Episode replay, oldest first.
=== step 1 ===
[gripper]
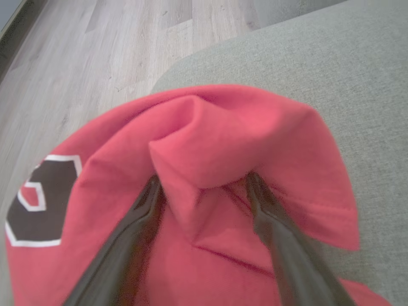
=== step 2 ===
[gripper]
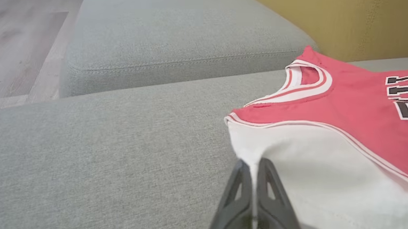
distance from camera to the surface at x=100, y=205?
7.4 in
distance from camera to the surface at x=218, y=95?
12.5 in
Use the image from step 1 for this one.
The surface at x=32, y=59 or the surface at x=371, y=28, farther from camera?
The surface at x=32, y=59
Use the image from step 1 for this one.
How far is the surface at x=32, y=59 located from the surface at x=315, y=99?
75.2 in
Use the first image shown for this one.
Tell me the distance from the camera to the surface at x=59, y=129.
38.1 in
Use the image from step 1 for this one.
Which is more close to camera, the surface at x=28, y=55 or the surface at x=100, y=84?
The surface at x=100, y=84
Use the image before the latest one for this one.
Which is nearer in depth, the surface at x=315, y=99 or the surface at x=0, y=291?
The surface at x=315, y=99
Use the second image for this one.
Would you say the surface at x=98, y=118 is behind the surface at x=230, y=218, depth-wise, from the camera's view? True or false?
True
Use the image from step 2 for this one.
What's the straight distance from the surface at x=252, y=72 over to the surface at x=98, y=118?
13.3 in
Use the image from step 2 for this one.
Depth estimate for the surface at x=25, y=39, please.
65.0 in
